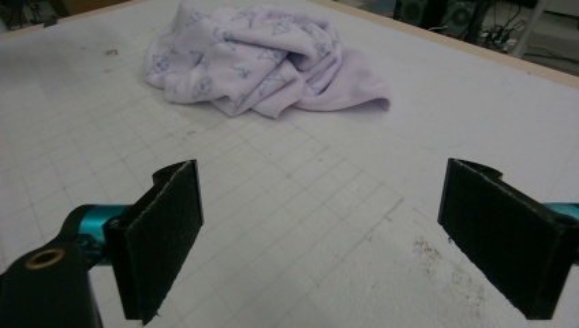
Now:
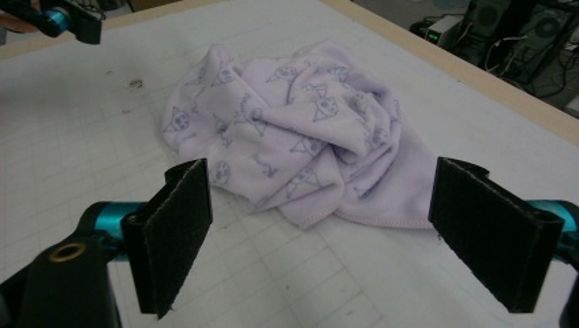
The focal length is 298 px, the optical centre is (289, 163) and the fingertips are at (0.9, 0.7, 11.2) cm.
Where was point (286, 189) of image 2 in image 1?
[258, 88]
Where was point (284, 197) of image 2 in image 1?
[258, 95]
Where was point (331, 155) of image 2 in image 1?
[290, 64]
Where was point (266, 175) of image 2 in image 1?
[242, 77]
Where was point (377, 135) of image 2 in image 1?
[323, 47]
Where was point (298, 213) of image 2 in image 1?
[270, 107]
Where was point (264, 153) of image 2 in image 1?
[237, 62]
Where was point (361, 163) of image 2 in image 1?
[314, 69]
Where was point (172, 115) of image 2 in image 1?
[153, 61]
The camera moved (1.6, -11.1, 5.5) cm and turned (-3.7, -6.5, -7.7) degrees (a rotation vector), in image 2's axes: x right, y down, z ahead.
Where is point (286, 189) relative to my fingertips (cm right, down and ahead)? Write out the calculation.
In image 1: (258, 88)
Lens distortion: small
With the camera's turn undone = (258, 88) rotated by (3.7, 6.5, 7.7) degrees = (303, 66)
Parallax in y = 66 - 189 = -123 px
Pixels from centre = 66 - 163 = -97 px
Depth = (focal length · move down - pixels from centre · move ahead) / parallax = (298 · (-11.1) - (-97) · 5.5) / (-123) = (-3307.8 - (-533.5)) / (-123) = -2774.3 / (-123) = 22.6 cm
Right of the camera = (x - centre x) · depth / focal length = (286 - 289) · 22.6 / 298 = -0.2 cm
Down from the camera = (y - centre y) · depth / focal length = (189 - 163) · 22.6 / 298 = 2.0 cm
Offset = (right, down, depth) - fingertips = (-0.2, 2.0, 22.6) - (0.9, 0.7, 11.2) = (-1.1, 1.3, 11.4) cm
Between the fingers? no
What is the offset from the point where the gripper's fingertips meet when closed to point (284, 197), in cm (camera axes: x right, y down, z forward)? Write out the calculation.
In image 1: (258, 95)
Lens distortion: small
With the camera's turn undone = (258, 95) rotated by (3.7, 6.5, 7.7) degrees = (302, 73)
Parallax in y = 73 - 197 = -124 px
Pixels from centre = 73 - 163 = -90 px
Depth = (focal length · move down - pixels from centre · move ahead) / parallax = (298 · (-11.1) - (-90) · 5.5) / (-124) = (-3307.8 - (-495)) / (-124) = -2812.8 / (-124) = 22.7 cm
Right of the camera = (x - centre x) · depth / focal length = (284 - 289) · 22.7 / 298 = -0.4 cm
Down from the camera = (y - centre y) · depth / focal length = (197 - 163) · 22.7 / 298 = 2.6 cm
Offset = (right, down, depth) - fingertips = (-0.4, 2.6, 22.7) - (0.9, 0.7, 11.2) = (-1.3, 1.9, 11.5) cm
Between the fingers? no
